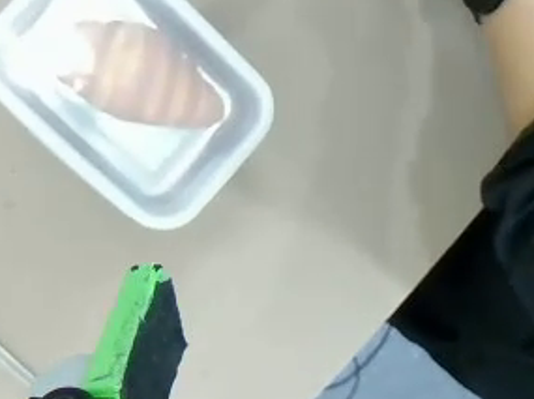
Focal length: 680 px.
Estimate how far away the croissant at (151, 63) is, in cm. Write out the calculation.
Physical size ≈ 6.5 cm
Endpoints: (135, 120), (161, 32)
Apparent size = sqrt((161 - 135)^2 + (120 - 32)^2) = 92 px
Depth = focal length * physical size / apparent size = 680 * 6.5 / 92 = 48.0 cm
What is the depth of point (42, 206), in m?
0.470
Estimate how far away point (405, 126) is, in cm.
59.1
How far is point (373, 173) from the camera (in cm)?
58.1
